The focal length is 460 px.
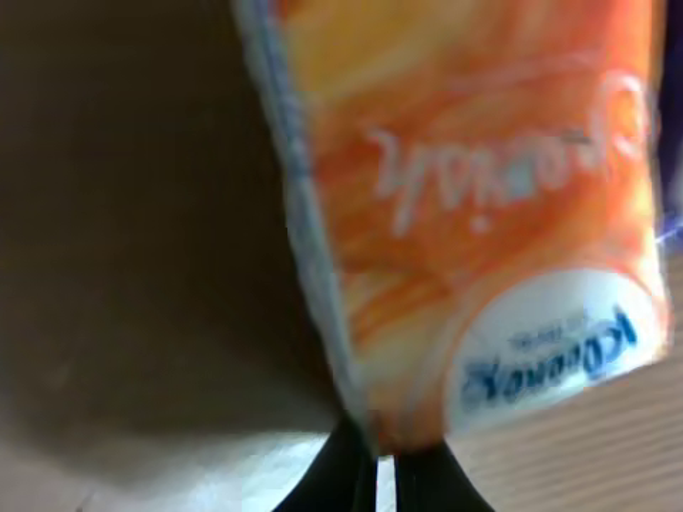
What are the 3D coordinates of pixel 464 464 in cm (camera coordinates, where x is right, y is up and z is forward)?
(2.9, -4.9, 10.5)

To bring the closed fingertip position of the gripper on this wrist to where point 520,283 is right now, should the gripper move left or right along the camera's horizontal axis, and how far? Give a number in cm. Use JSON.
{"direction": "right", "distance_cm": 2.0}

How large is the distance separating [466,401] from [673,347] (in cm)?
7.0

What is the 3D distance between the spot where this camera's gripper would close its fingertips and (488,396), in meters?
0.03

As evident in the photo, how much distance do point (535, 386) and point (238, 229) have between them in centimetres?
5.6

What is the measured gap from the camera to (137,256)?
0.258 feet

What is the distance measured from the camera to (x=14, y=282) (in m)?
0.08

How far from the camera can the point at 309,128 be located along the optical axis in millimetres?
66

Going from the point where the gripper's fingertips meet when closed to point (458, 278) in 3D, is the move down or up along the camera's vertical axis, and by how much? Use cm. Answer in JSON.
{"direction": "up", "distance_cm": 3.1}

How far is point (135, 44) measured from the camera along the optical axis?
2.76 inches

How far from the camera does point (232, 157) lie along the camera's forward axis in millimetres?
77

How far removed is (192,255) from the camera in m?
0.08

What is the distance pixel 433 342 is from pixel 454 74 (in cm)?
4.0

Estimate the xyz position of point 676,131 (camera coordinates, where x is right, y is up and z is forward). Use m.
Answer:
(0.054, 0.020, 0.069)

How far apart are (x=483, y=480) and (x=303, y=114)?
9.3cm

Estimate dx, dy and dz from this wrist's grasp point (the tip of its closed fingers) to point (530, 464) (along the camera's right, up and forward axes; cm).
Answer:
(3.9, -1.7, 1.4)

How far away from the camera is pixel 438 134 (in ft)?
0.21

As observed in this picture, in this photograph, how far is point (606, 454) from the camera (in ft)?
0.37

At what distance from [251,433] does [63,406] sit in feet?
0.11

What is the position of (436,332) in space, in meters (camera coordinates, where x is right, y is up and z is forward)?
(0.015, -0.012, 0.071)

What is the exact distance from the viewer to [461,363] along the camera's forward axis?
7.2 centimetres

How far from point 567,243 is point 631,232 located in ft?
0.03
